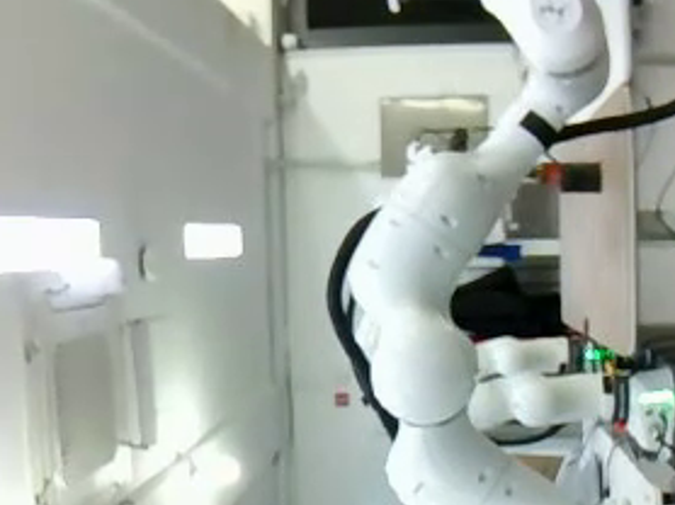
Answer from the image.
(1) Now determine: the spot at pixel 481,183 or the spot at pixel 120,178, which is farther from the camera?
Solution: The spot at pixel 120,178
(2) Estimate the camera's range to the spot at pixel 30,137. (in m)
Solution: 2.88 metres
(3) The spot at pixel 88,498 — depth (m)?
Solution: 3.15 metres
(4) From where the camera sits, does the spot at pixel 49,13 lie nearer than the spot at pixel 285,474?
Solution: Yes
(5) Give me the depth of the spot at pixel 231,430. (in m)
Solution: 4.94 metres
